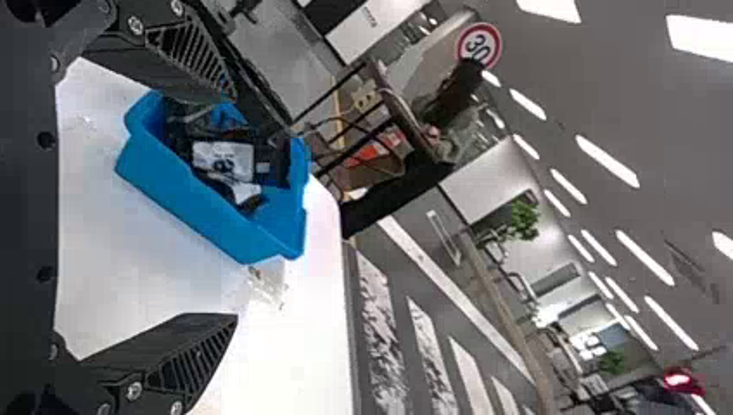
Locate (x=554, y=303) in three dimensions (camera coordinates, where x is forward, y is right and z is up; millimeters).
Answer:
(6102, 2977, -1593)

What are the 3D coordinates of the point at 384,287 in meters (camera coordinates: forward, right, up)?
(2.902, 0.099, -0.632)

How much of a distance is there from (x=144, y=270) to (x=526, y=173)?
6.44m

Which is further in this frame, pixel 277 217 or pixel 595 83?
pixel 595 83

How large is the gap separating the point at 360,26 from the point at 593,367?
633.4cm

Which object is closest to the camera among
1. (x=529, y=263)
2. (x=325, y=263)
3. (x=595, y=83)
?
(x=325, y=263)

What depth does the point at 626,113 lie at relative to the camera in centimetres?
348.8

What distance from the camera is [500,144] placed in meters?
6.15

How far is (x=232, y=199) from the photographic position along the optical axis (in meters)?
0.45

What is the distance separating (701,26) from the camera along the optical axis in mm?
2190

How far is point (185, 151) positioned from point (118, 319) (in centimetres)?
18.7

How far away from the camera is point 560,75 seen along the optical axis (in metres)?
4.12

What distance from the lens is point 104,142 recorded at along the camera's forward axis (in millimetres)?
394

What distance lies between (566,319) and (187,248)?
678.4cm

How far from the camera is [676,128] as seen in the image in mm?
3033

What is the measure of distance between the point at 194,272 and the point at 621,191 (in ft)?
17.08

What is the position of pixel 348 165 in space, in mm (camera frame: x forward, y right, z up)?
(2231, -139, 243)

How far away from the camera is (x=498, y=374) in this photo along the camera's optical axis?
12.907 feet

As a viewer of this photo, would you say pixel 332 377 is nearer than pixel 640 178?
Yes

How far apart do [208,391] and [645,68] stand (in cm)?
369.0

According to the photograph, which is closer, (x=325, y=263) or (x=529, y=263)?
(x=325, y=263)

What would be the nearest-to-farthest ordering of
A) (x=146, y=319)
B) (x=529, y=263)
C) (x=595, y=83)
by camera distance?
1. (x=146, y=319)
2. (x=595, y=83)
3. (x=529, y=263)

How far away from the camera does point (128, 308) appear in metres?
0.31
